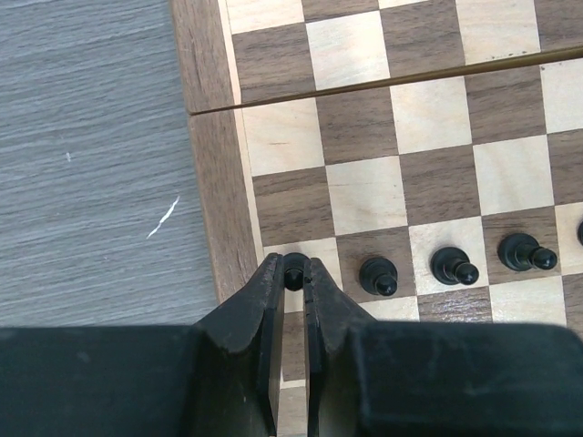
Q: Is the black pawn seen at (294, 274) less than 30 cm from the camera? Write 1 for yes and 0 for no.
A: 1
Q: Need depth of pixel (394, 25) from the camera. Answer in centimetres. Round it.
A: 16 cm, roughly.
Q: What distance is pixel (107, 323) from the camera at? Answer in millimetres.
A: Approximately 197 mm.
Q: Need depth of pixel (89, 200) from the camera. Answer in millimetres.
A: The depth is 194 mm.
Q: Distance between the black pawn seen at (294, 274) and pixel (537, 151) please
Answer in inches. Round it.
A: roughly 4 in
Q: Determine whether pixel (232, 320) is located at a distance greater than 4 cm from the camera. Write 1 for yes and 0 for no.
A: 1
